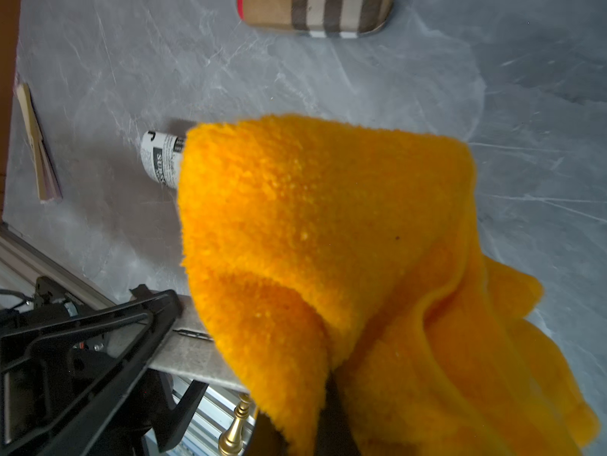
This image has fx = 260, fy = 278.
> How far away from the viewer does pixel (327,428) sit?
Roughly 0.065 m from the viewpoint.
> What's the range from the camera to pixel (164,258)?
I'd estimate 0.363 m.
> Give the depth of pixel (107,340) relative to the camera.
Close to 0.135 m.
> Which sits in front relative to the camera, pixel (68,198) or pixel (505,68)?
Pixel (505,68) is closer.
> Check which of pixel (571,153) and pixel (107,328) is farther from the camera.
Pixel (571,153), it's more distant.
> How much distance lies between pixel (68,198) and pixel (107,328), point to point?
Somewhere around 0.435 m.
